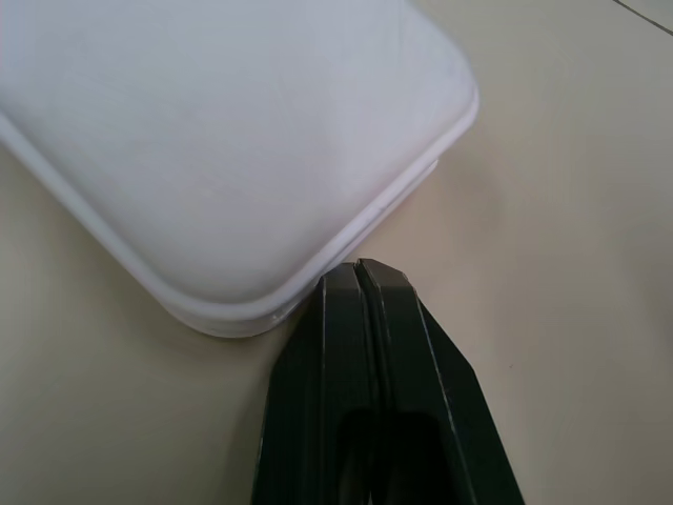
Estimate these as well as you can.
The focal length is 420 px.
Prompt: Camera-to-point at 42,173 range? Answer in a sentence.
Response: The point at 42,173 lies at roughly 73 millimeters from the camera.

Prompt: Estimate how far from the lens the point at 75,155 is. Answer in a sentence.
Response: From the lens, the point at 75,155 is about 74 millimeters away.

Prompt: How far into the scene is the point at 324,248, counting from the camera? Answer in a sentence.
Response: Seen from the camera, the point at 324,248 lies at a depth of 78 millimeters.

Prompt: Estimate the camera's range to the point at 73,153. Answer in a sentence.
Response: Measured from the camera, the point at 73,153 is 74 millimeters away.

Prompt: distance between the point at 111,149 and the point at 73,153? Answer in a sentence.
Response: Measured point to point, the point at 111,149 and the point at 73,153 are 6 millimeters apart.

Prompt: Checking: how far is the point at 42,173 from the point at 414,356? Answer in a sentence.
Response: Going straight from the point at 42,173 to the point at 414,356 covers 72 millimeters.

